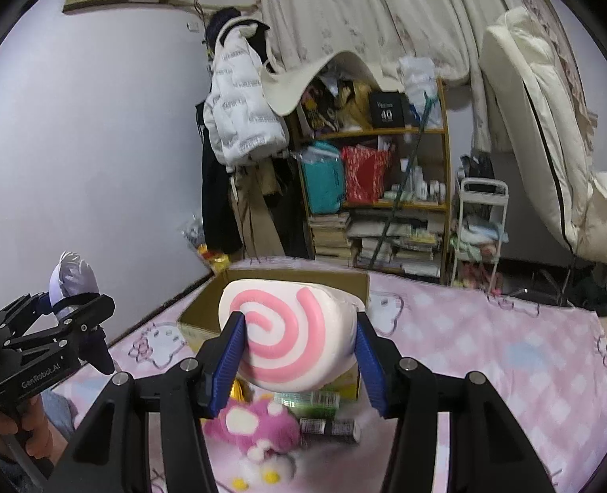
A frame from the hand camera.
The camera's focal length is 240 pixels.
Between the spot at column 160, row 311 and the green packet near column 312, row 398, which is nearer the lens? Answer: green packet near column 312, row 398
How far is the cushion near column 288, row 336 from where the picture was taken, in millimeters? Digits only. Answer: 98
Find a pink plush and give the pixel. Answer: column 256, row 435
